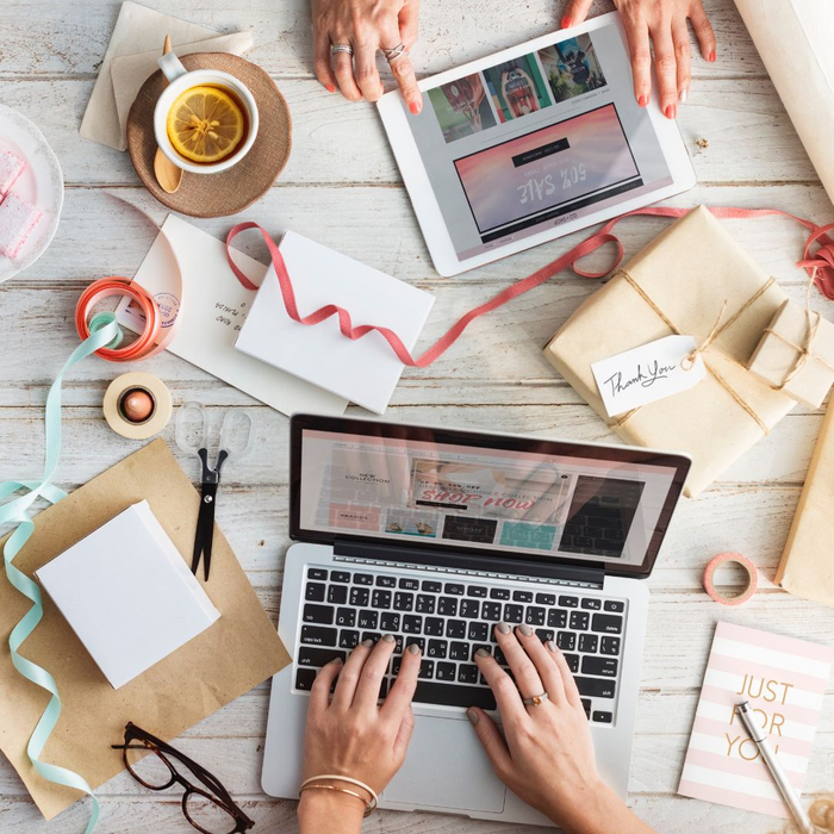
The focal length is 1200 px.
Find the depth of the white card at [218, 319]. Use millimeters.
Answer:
1068mm.
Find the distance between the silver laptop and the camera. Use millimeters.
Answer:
1045mm.
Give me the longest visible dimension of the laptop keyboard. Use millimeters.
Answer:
278mm.
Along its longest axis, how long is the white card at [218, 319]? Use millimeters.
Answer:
210mm.
